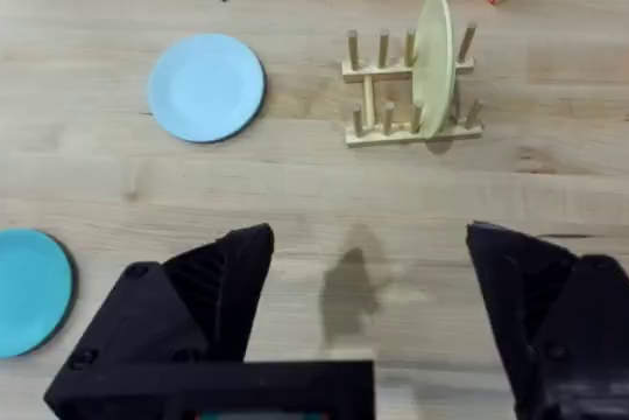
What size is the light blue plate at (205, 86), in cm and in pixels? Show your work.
True span ≈ 11.5 cm
Opposite edges: (148, 88), (263, 88)
Span in pixels = 263 - 148 = 115 px
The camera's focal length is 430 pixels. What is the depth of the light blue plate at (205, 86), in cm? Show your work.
Depth = focal length * true span / span in pixels = 430 * 11.5 / 115 = 43.0 cm
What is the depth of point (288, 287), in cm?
38.4
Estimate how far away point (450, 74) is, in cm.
29.9
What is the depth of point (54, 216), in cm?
40.4
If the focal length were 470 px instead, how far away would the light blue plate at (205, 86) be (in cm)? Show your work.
Depth = focal length * true span / span in pixels = 470 * 11.5 / 115 = 47.0 cm
